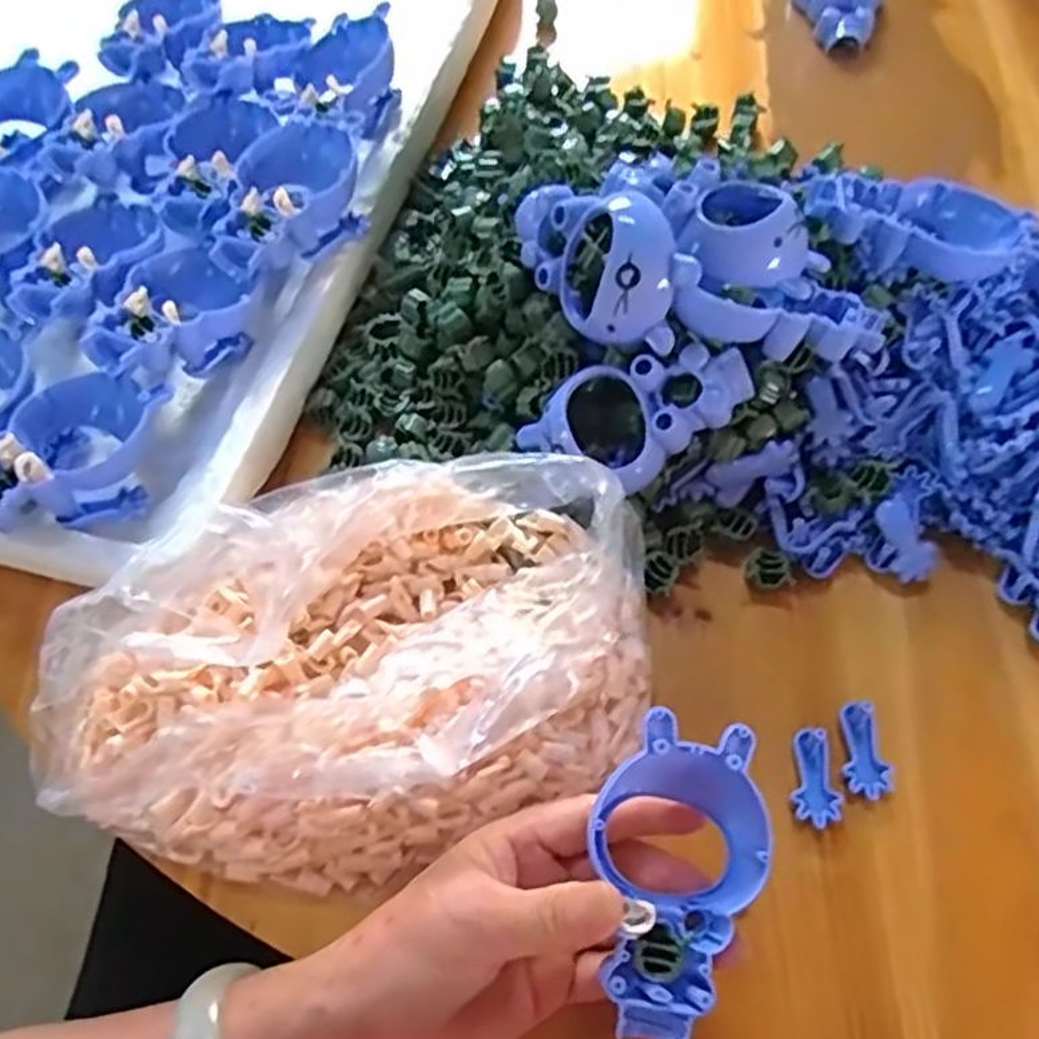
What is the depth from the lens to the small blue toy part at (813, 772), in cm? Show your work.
Edge pixels: (798, 731), (824, 829)
Physical size parallel to the image plane ≈ 4.2 cm
Size in the image = √((824 − 798)² + (829 − 731)²) = 101 px
Focal length ≈ 820 px
Distance from the camera = focal length × physical size ÷ size in the image = 820 × 4.2 ÷ 101 = 34.1 cm
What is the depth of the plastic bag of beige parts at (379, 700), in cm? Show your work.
Edge pixels: (38, 673), (650, 673)
Physical size parallel to the image plane ≈ 24.8 cm
Size in the image = 650 − 38 = 612 px
Distance from the camera = focal length × physical size ÷ size in the image = 820 × 24.8 ÷ 612 = 33.2 cm
